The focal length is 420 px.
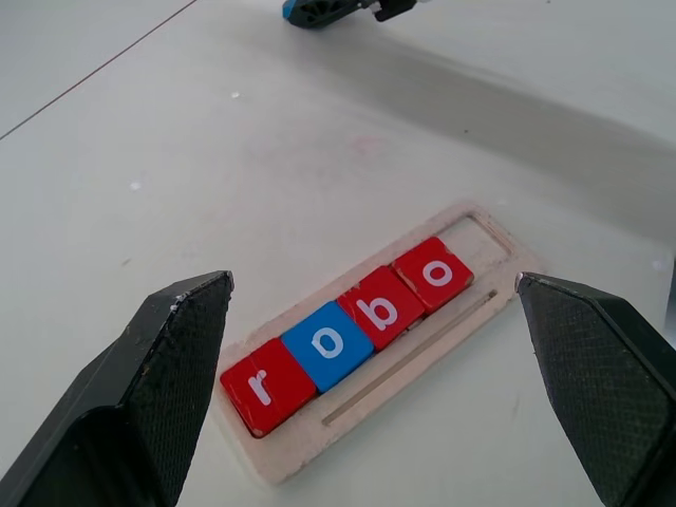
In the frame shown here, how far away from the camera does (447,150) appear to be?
0.26 metres

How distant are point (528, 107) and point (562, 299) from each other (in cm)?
24.2

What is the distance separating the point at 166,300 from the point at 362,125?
216mm

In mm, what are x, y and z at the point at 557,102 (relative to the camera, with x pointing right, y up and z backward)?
(151, 105, -284)

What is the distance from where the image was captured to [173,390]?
0.07m

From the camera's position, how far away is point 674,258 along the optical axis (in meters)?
0.22

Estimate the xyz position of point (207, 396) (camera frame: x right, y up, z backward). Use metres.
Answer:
(-0.026, -0.029, -0.083)

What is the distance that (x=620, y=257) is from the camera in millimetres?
222

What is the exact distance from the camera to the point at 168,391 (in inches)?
2.65

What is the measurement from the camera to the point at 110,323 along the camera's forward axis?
189mm

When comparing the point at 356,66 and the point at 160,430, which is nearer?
the point at 160,430

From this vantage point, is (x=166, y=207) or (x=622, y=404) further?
(x=166, y=207)

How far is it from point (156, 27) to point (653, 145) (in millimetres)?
355

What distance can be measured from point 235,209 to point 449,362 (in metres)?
0.14

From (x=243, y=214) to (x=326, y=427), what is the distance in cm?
11.7

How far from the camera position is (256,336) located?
18.8cm

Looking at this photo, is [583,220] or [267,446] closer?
[267,446]

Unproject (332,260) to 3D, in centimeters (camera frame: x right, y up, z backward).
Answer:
(-0.3, -0.3, -21.4)

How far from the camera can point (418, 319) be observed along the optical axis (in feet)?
0.65

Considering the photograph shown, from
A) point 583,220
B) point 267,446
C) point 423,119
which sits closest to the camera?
point 267,446

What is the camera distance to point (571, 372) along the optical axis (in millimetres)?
77

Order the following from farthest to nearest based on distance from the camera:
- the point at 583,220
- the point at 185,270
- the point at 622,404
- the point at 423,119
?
the point at 423,119 > the point at 583,220 > the point at 185,270 > the point at 622,404

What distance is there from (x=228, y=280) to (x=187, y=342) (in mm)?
25
